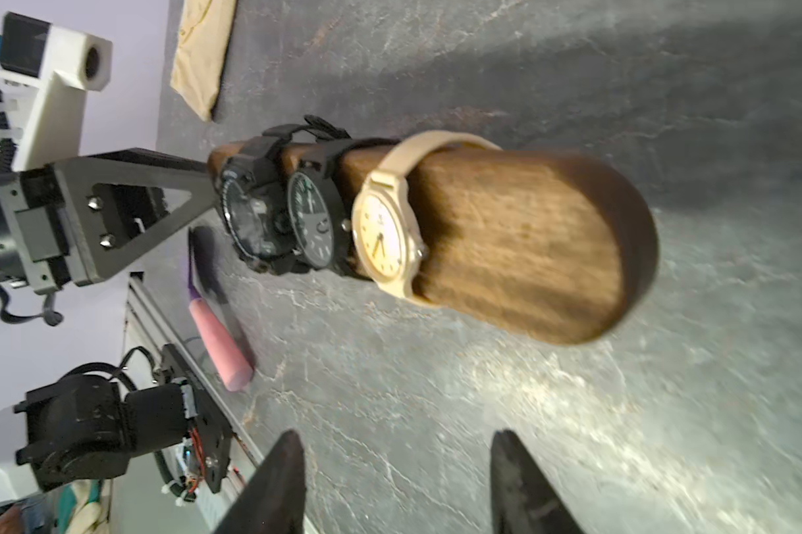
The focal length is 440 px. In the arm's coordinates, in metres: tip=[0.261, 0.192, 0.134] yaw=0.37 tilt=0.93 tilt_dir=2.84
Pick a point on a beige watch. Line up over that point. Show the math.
Beige watch: pixel (382, 234)
Spot straight below the gripper: (617, 355)
Error right in the image ≈ -0.038 m
Error up in the image ≈ 0.046 m
Image right, in the arm's axes = (cos(yaw), sin(yaw)) = (cos(0.37), sin(0.37)) = (0.932, 0.362)
Image up, in the arm's axes = (-sin(yaw), cos(yaw)) = (-0.362, 0.932)
Move = error right × image right + error up × image up = -0.038 × (0.932, 0.362) + 0.046 × (-0.362, 0.932) = (-0.052, 0.029) m
New position = tip + move = (0.261, 0.192) + (-0.052, 0.029) = (0.209, 0.221) m
Distance to move = √((-0.052)² + 0.029²) = 0.060 m
Lined up to begin with (within 0.02 m)? 0.060 ≥ 0.02, so no
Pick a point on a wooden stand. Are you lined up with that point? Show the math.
Wooden stand: pixel (524, 248)
Spot straight below the gripper: (617, 355)
Error right in the image ≈ 0.007 m, ignoring height (the point only appears left of the landing spot because of the viewpoint)
Error up in the image ≈ 0.042 m
Image right, in the arm's axes = (cos(yaw), sin(yaw)) = (cos(0.37), sin(0.37)) = (0.932, 0.362)
Image up, in the arm's axes = (-sin(yaw), cos(yaw)) = (-0.362, 0.932)
Move = error right × image right + error up × image up = 0.007 × (0.932, 0.362) + 0.042 × (-0.362, 0.932) = (-0.009, 0.042) m
New position = tip + move = (0.261, 0.192) + (-0.009, 0.042) = (0.252, 0.234) m
Distance to move = √((-0.009)² + 0.042²) = 0.043 m
Lined up (within 0.02 m)? 0.043 ≥ 0.02, so no
